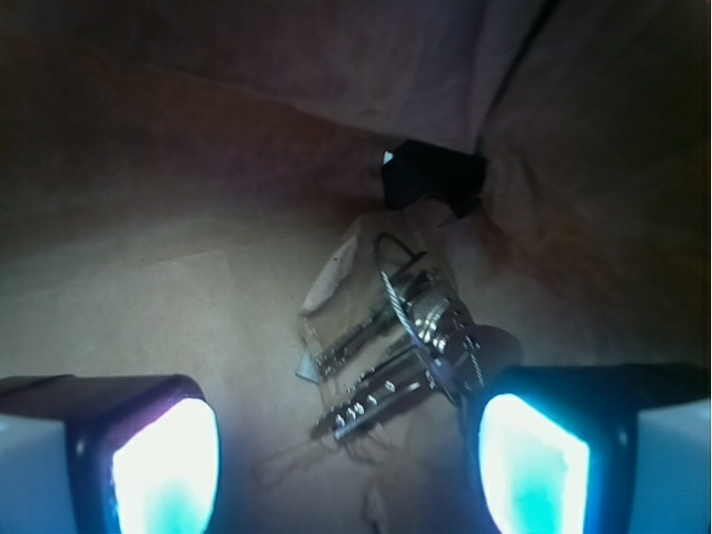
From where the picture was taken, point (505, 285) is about 12 cm away.
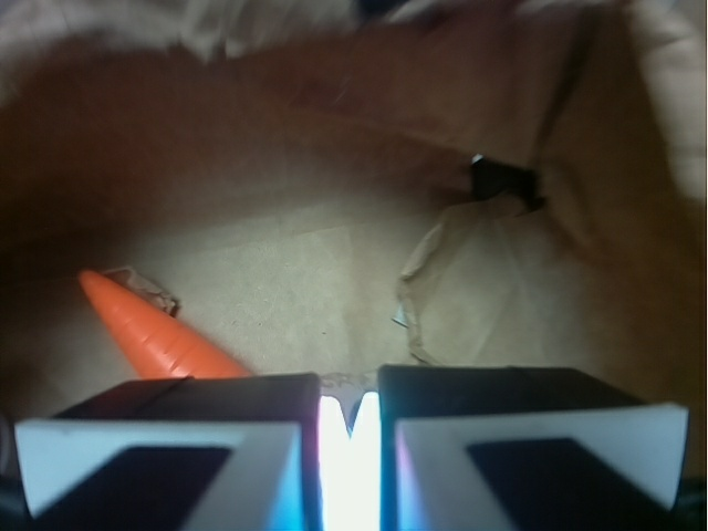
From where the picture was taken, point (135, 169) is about 14 cm away.
